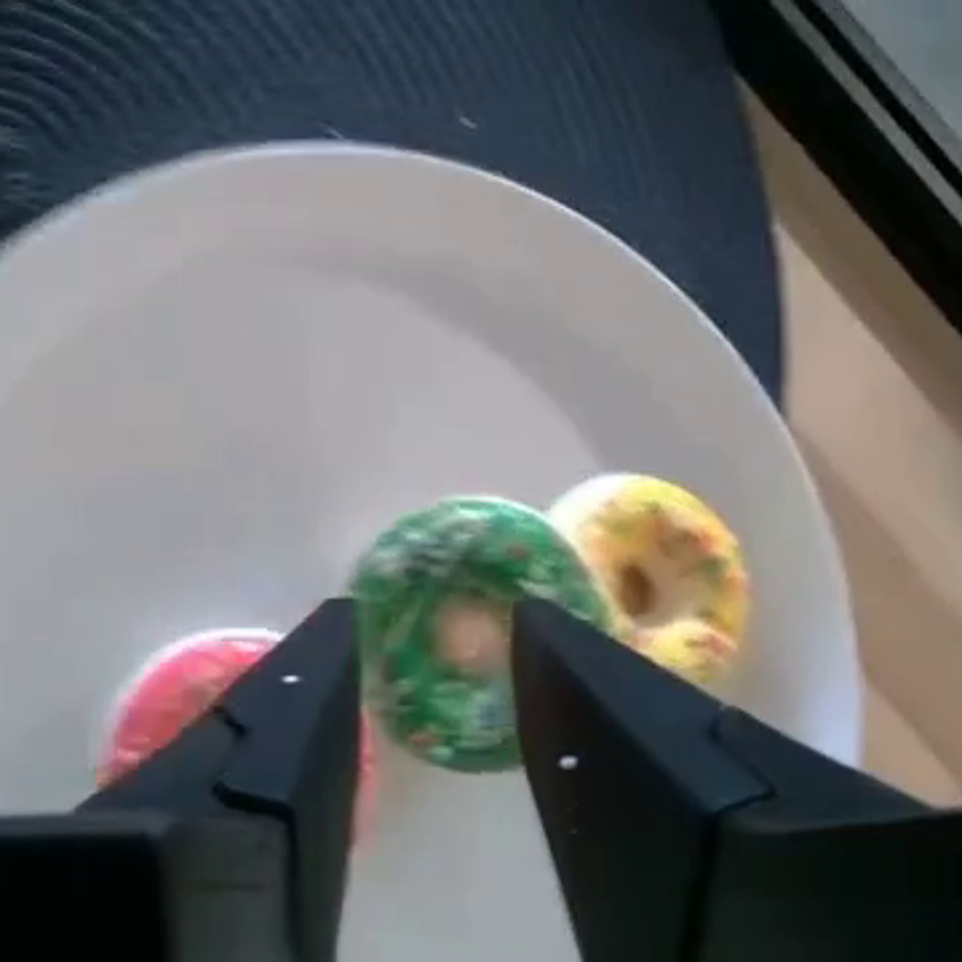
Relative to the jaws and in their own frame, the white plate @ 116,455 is 6 cm left, 0 cm up and 6 cm forward.
